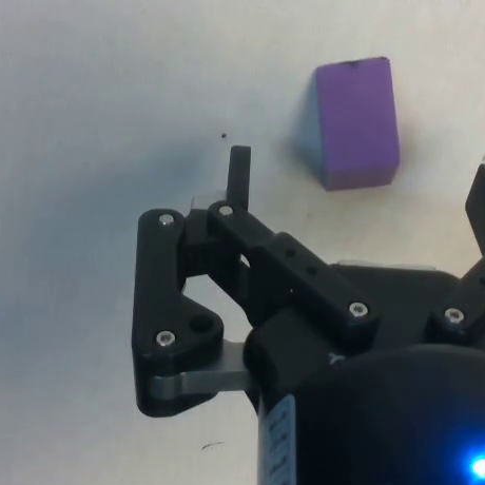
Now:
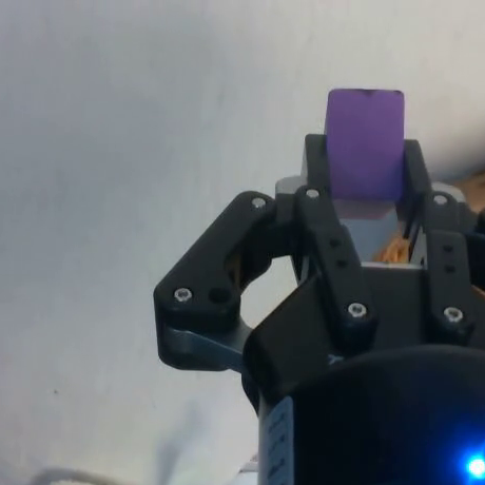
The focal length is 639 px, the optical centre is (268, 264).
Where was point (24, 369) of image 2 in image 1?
out of view
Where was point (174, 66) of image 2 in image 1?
hidden
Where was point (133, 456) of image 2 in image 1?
out of view
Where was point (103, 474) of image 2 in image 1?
out of view
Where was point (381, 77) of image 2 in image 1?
[395, 256]
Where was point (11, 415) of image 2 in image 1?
out of view
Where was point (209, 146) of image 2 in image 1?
hidden
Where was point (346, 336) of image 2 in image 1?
on the gripper
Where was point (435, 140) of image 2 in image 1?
hidden
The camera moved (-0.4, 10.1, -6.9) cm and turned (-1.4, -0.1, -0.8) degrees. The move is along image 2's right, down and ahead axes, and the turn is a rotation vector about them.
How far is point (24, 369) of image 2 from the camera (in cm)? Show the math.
Match in image 1: out of view, so can't triangulate
Depth by eye ≈ 56.3 cm
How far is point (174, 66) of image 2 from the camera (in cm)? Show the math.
Match in image 1: hidden, so can't triangulate
Depth by eye ≈ 38.2 cm
